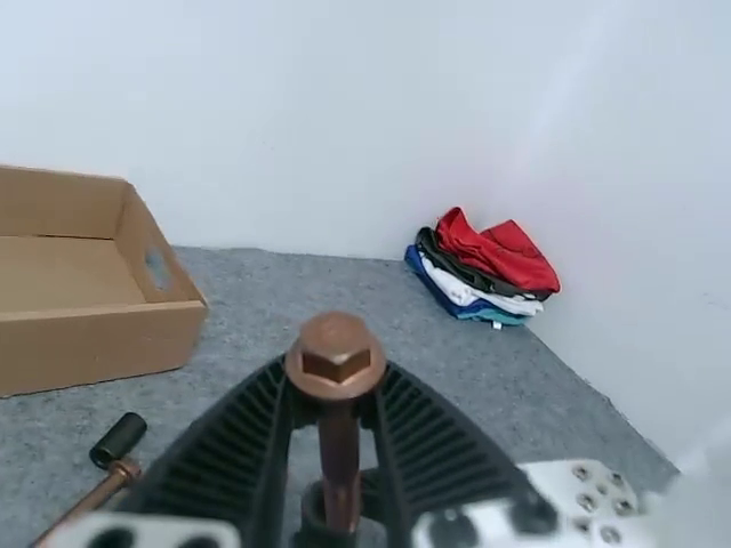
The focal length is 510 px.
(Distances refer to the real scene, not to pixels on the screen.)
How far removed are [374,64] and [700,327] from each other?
477mm

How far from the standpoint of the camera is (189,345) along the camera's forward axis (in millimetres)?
395

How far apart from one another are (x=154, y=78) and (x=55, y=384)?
269 millimetres

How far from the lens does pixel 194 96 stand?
1.572 feet

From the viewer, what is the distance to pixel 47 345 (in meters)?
0.317

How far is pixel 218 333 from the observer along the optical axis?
466 mm

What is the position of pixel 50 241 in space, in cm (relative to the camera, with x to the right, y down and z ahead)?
(-28.2, -3.0, 46.6)

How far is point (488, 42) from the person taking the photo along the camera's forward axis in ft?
2.033

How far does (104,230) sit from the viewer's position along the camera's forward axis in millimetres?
496

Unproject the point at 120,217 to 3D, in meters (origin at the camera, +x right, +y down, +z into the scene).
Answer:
(-0.233, -0.054, 0.495)

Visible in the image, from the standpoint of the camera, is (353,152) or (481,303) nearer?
(353,152)

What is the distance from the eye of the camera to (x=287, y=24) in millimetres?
483

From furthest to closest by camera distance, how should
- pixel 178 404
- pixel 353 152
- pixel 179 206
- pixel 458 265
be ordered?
pixel 458 265, pixel 353 152, pixel 179 206, pixel 178 404

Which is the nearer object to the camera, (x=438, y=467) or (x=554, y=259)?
(x=438, y=467)

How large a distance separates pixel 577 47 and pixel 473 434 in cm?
74.2

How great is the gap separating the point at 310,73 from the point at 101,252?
0.880 ft

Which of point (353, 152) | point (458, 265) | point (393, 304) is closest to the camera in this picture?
point (353, 152)

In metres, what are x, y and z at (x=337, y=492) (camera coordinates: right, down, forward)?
(-0.008, 0.067, 0.158)

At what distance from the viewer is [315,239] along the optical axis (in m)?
0.665

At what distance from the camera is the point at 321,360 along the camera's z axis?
106 mm

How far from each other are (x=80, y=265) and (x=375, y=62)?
0.356 meters

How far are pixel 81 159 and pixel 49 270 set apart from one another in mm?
103

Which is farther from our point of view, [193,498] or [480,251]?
[480,251]
